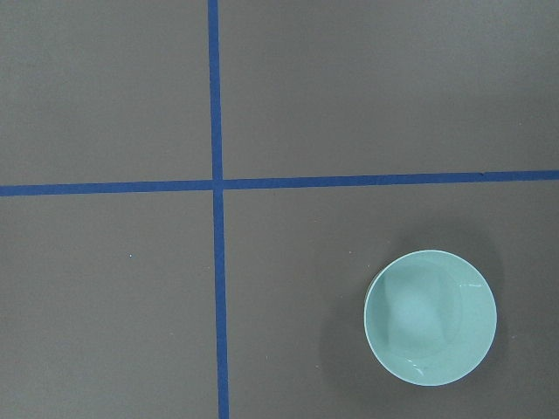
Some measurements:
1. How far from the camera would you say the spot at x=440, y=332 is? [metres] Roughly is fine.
roughly 0.41 metres
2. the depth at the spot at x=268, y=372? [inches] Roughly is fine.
roughly 16 inches
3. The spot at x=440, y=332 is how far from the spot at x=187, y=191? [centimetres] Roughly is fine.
roughly 29 centimetres
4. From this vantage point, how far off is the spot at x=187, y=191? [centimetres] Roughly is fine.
roughly 40 centimetres
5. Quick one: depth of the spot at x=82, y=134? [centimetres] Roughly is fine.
roughly 40 centimetres
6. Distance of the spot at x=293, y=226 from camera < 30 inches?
yes
